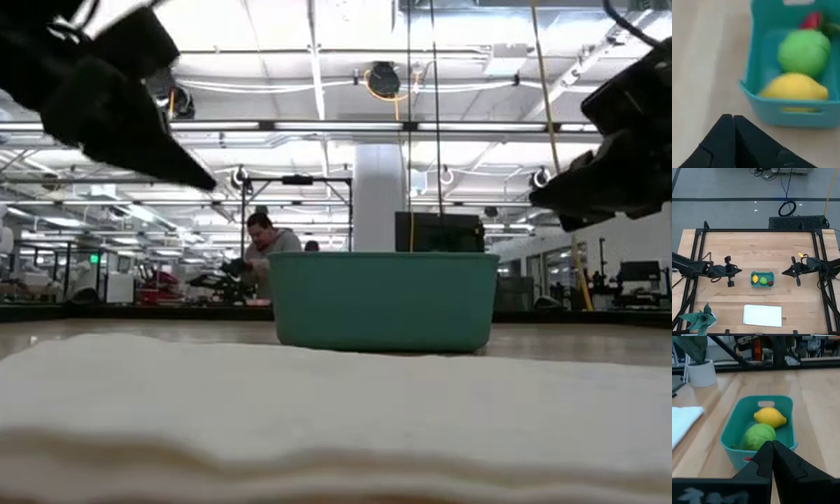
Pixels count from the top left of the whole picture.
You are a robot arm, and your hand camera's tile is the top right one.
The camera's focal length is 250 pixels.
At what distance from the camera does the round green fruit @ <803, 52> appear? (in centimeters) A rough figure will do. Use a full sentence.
The round green fruit @ <803, 52> has a depth from the camera of 25 centimeters.
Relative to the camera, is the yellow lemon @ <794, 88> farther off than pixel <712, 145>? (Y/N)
Y
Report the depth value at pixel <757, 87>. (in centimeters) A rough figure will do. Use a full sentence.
In this image, the depth of pixel <757, 87> is roughly 27 centimeters.
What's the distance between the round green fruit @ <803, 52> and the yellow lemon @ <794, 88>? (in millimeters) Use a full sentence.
A string stretched from the round green fruit @ <803, 52> to the yellow lemon @ <794, 88> would measure 47 millimeters.
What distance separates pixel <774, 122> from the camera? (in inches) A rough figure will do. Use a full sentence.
Seen from the camera, pixel <774, 122> lies at a depth of 9 inches.
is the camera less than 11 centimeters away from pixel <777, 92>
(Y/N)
N
